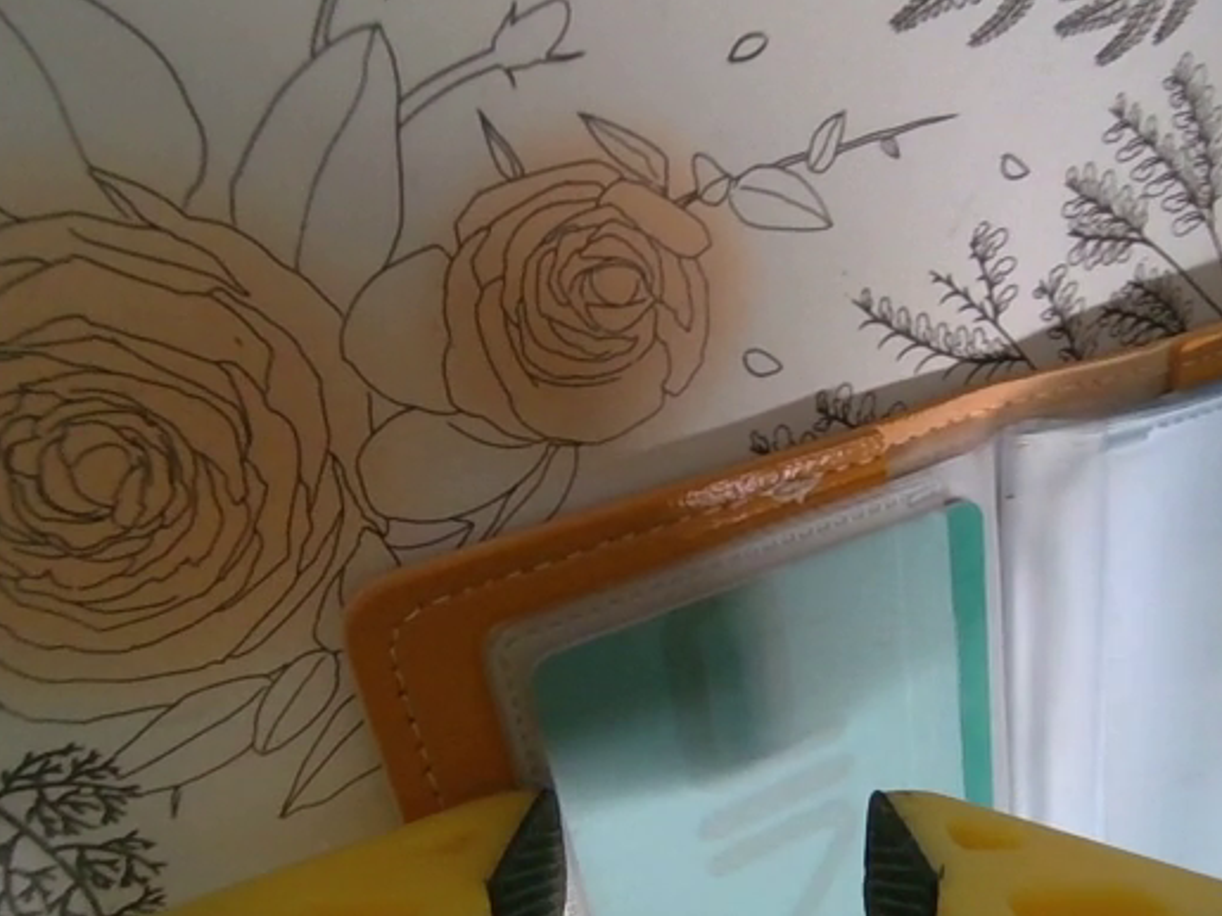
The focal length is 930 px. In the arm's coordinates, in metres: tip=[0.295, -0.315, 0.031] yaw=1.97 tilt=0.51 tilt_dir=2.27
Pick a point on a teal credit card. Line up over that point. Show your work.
Teal credit card: pixel (724, 732)
Where the gripper would land: (683, 795)
Error right in the picture: about 0.005 m
Error up in the picture: about 0.007 m
Picture right, in the arm's axes = (cos(yaw), sin(yaw)) = (cos(1.97), sin(1.97)) = (-0.389, 0.921)
Picture up, in the arm's axes = (-sin(yaw), cos(yaw)) = (-0.921, -0.389)
Move = error right * picture right + error up * picture up = 0.005 * (-0.389, 0.921) + 0.007 * (-0.921, -0.389) = (-0.008, 0.002) m
Goal = tip + move = (0.295, -0.315) + (-0.008, 0.002) = (0.287, -0.313) m
Length of the move = sqrt((-0.008)^2 + 0.002^2) = 0.008 m
Lined up before moving (within 0.02 m)? 0.008 < 0.02, so yes
